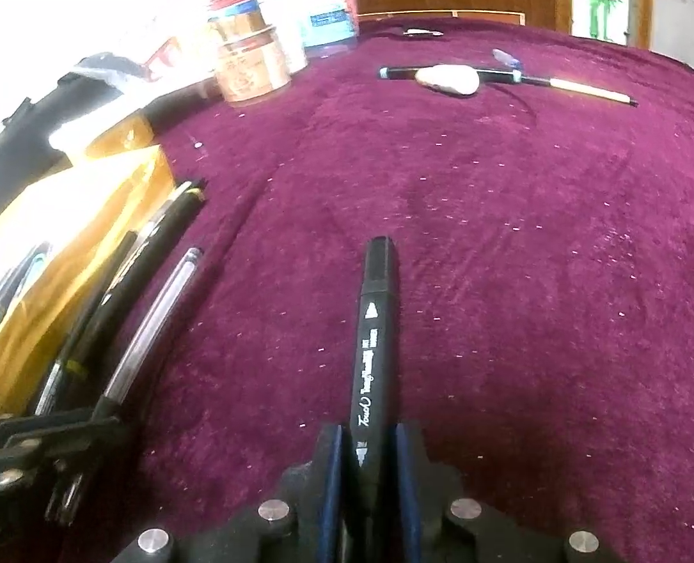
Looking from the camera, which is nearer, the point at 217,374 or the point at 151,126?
the point at 217,374

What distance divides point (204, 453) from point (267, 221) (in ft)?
0.44

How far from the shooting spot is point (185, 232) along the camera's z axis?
0.771 ft

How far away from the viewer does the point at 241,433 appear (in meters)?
0.13

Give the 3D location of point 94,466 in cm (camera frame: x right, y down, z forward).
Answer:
(-9.6, 6.5, 11.3)

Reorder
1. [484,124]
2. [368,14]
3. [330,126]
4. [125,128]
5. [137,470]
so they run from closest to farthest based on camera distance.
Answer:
[137,470], [484,124], [330,126], [125,128], [368,14]

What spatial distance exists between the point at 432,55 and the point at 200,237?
37.6 centimetres

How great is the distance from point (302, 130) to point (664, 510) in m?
0.33

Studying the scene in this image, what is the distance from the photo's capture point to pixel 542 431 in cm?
11.2

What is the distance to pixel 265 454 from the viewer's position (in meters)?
0.13

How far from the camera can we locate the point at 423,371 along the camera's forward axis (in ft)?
0.45

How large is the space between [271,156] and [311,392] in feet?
0.67

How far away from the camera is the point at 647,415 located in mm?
105

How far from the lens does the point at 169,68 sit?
3.294 feet

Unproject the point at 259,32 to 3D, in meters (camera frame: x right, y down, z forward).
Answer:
(-0.093, -0.266, 0.349)

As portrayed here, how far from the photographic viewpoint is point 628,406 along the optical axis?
110mm

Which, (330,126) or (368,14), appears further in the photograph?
(368,14)

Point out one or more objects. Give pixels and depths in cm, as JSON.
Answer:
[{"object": "black marker", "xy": [374, 344], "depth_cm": 13.5}]
